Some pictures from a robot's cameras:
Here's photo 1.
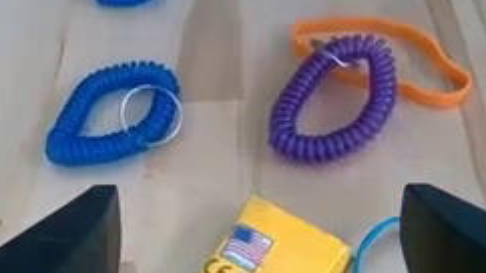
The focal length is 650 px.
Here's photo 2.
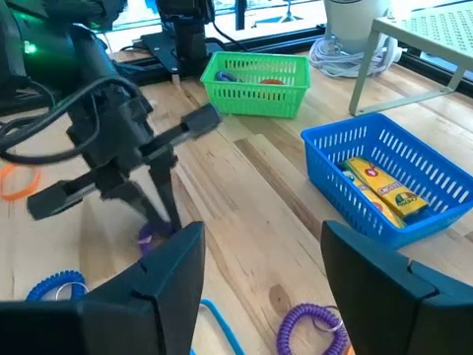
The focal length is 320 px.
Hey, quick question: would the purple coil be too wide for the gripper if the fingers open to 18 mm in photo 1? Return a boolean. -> true
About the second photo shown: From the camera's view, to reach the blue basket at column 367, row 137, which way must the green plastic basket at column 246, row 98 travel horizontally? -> right
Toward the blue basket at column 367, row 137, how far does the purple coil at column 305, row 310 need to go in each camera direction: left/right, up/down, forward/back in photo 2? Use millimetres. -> right by 102, up by 153 and forward by 136
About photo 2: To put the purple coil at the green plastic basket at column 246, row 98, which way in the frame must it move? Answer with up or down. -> up
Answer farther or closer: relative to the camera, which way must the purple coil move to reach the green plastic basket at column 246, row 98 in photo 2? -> farther
